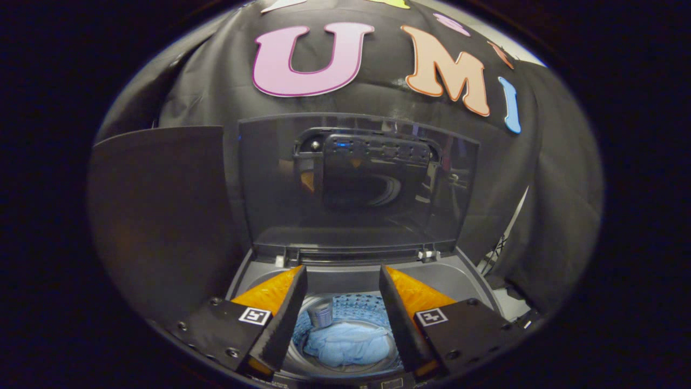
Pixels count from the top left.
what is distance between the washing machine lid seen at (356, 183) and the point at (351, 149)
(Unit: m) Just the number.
0.049

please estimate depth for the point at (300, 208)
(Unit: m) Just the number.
0.234

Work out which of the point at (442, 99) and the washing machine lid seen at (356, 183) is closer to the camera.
washing machine lid seen at (356, 183)

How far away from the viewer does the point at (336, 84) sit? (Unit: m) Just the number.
0.314

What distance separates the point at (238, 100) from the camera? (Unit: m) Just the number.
0.304

